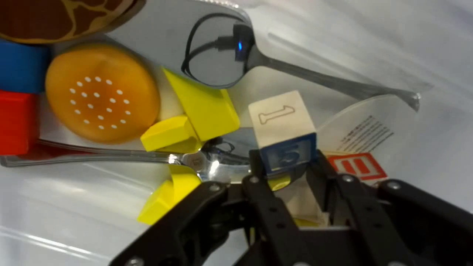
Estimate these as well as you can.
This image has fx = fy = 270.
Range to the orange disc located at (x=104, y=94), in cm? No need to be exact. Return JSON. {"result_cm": 17}
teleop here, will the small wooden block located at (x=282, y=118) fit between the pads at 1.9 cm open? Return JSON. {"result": false}
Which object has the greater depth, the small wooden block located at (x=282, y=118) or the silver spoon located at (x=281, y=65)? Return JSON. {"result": "silver spoon"}
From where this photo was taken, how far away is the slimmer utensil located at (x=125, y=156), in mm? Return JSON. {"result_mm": 209}
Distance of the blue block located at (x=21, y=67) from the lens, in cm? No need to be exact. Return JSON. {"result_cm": 17}
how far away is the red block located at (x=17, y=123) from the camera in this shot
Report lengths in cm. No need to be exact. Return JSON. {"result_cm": 18}
